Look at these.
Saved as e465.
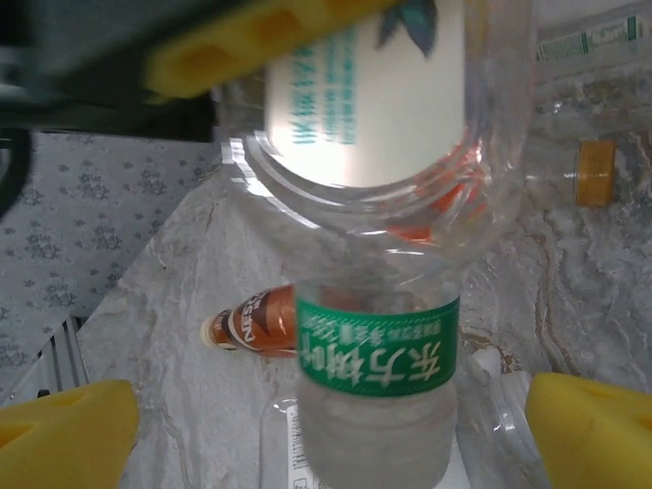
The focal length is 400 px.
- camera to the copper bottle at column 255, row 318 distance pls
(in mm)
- 296 mm
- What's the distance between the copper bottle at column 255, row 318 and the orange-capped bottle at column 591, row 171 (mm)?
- 238 mm
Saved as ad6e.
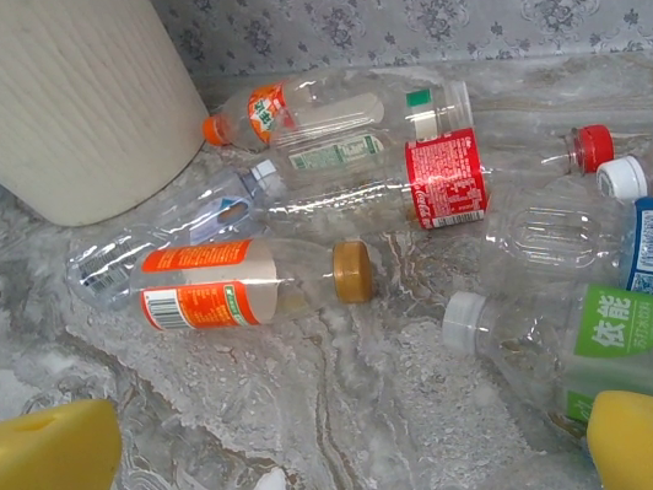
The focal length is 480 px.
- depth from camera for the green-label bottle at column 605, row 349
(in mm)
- 196 mm
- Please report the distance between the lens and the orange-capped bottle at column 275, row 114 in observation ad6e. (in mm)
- 440 mm
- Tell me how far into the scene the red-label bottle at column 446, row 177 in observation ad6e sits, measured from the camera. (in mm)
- 298 mm
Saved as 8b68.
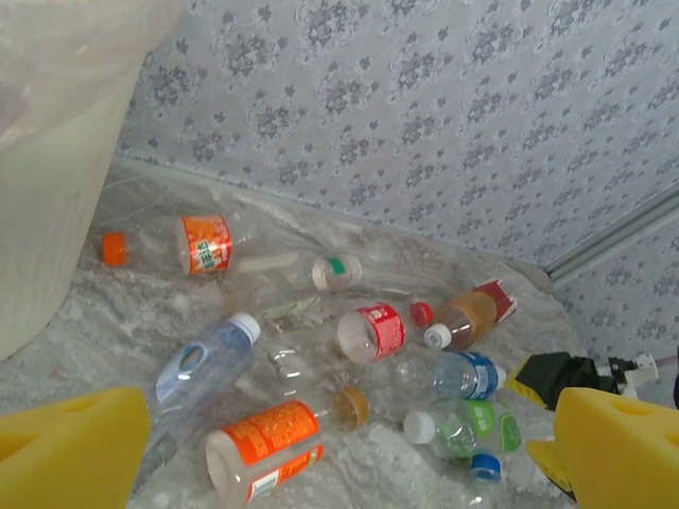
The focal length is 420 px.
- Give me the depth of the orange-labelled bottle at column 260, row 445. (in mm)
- 312 mm
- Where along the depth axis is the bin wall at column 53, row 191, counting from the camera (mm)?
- 188 mm
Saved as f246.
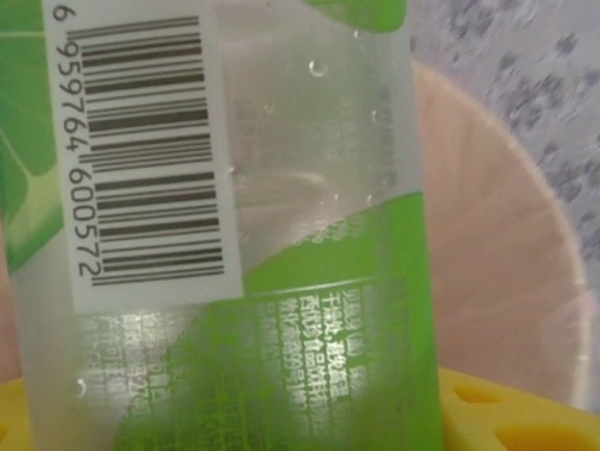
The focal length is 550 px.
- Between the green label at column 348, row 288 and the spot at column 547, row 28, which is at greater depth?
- the spot at column 547, row 28
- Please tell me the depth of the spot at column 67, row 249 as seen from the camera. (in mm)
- 53 mm
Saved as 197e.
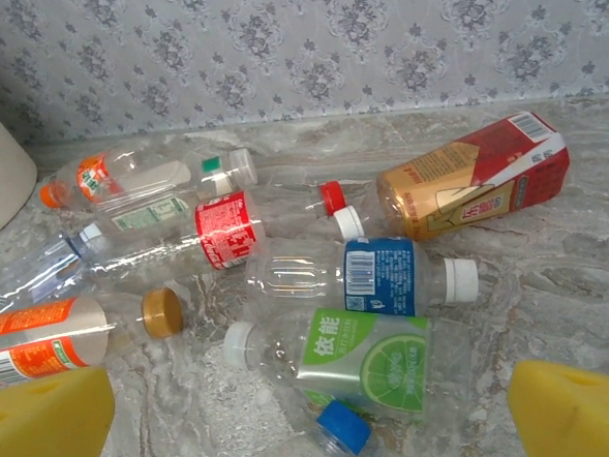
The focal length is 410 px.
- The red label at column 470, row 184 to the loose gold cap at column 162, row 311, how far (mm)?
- 256 mm
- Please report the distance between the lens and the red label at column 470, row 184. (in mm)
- 302 mm
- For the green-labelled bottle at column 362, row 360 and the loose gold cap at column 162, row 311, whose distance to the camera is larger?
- the loose gold cap
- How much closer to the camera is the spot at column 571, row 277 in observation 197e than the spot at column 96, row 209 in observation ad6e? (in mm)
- 191 mm
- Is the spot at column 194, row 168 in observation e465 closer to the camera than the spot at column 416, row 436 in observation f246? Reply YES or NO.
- NO
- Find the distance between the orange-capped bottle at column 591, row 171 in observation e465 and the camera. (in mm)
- 228 mm
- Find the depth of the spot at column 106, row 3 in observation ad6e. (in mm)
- 401 mm
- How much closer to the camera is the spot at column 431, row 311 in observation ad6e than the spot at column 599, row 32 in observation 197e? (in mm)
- 88 mm
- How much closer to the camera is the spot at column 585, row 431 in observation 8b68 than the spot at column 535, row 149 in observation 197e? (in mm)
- 217 mm
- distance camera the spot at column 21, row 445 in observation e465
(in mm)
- 63 mm
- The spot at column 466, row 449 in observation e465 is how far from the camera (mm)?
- 227 mm
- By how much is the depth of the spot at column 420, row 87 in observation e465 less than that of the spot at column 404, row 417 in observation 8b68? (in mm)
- 416 mm
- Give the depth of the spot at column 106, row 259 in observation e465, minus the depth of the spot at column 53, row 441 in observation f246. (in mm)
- 591 mm
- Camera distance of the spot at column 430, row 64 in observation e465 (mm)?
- 61 mm
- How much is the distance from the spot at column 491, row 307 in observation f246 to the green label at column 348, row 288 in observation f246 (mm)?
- 219 mm
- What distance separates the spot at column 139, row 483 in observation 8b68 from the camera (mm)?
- 306 mm
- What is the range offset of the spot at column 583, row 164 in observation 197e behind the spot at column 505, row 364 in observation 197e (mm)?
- 89 mm
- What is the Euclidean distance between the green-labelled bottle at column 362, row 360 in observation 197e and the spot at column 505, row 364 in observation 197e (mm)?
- 107 mm
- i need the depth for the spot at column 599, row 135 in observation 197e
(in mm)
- 376 mm
